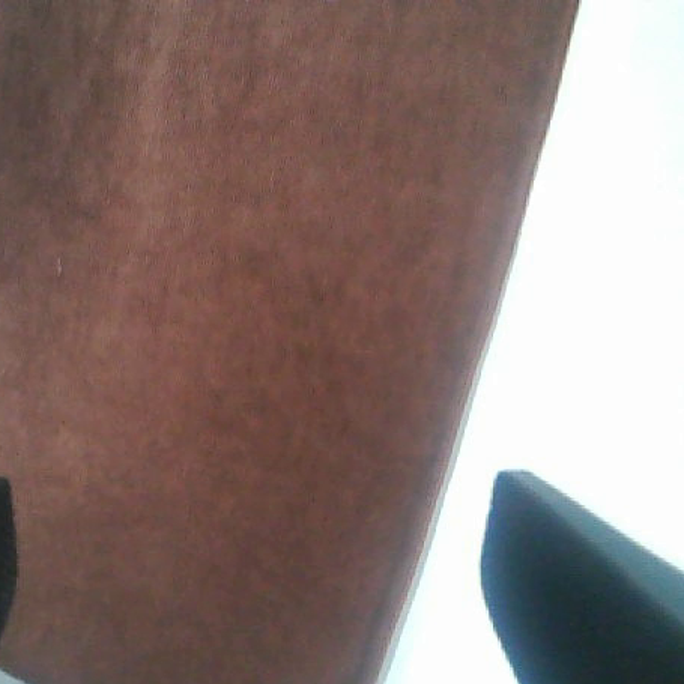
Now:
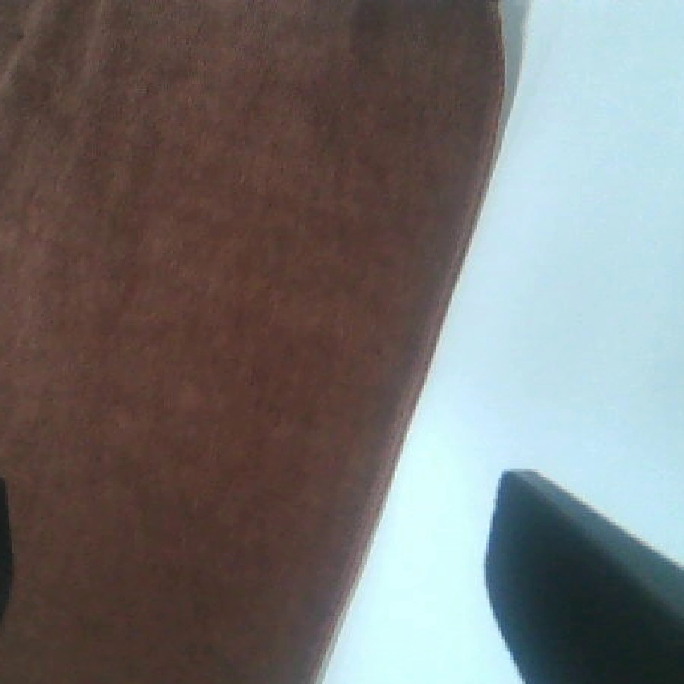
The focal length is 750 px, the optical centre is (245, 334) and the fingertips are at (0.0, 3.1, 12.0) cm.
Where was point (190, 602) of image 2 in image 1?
[324, 381]
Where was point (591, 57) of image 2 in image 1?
out of view
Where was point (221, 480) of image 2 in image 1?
[349, 254]
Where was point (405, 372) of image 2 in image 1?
[531, 108]
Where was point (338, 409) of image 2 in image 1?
[464, 159]
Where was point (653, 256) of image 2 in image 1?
out of view
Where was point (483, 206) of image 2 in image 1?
out of view
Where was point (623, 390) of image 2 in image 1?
out of view
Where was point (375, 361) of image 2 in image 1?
[498, 105]
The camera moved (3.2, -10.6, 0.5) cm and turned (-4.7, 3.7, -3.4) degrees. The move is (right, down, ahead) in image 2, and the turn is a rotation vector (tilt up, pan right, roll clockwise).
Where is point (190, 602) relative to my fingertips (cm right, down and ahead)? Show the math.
Match in image 1: (324, 381)
Lens distortion: small
Without the rotation = (324, 381) rotated by (4.7, -3.7, 3.4) degrees = (274, 322)
Shift in y = 322 - 602 = -280 px
Pixels from centre = 322 - 334 = -12 px
Depth = (focal length · move down - pixels from centre · move ahead) / shift = (750 · (-10.6) - (-12) · 0.5) / (-280) = (-7950 - (-6)) / (-280) = -7944 / (-280) = 28.4 cm
Right of the camera = (x - centre x) · depth / focal length = (190 - 245) · 28.4 / 750 = -2.1 cm
Down from the camera = (y - centre y) · depth / focal length = (602 - 334) · 28.4 / 750 = 10.1 cm
From the fingertips = (right, down, depth) - fingertips = (-2.1, 10.1, 28.4) - (0.0, 3.1, 12.0) = (-2.1, 7.0, 16.4) cm
Would closing now pinch that exact spot? no
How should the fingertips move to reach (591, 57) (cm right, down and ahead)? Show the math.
Match in image 1: out of view, so can't triangulate
Depth by eye ≈ 23.0 cm
Right of the camera = (x - centre x) · depth / focal length = (591 - 245) · 23.0 / 750 = 10.6 cm
Down from the camera = (y - centre y) · depth / focal length = (57 - 334) · 23.0 / 750 = -8.5 cm
From the fingertips = (right, down, depth) - fingertips = (10.6, -8.5, 23.0) - (0.0, 3.1, 12.0) = (10.6, -11.6, 11.0) cm
Would closing now pinch that exact spot? no
